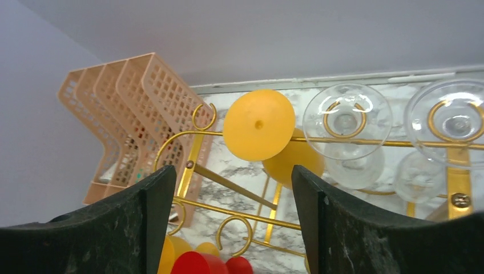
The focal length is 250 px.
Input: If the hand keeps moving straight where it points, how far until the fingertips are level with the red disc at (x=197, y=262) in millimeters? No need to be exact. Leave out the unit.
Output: 21
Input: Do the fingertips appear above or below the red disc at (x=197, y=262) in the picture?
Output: above
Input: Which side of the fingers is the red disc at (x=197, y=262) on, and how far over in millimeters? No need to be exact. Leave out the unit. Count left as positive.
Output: +69
